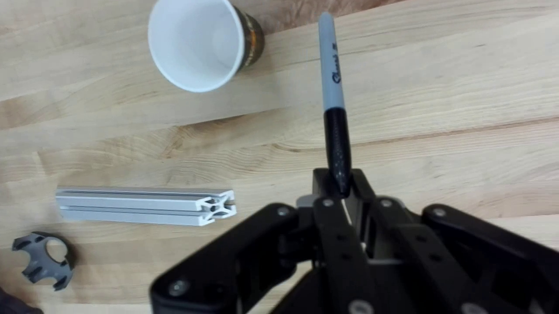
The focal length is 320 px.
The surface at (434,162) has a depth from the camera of 14.4 inches.
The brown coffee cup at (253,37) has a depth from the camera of 12.1 inches.
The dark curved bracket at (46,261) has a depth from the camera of 21.7 inches.
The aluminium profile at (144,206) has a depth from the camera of 17.4 inches.
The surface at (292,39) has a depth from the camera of 14.1 inches.
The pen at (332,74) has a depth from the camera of 7.3 inches.
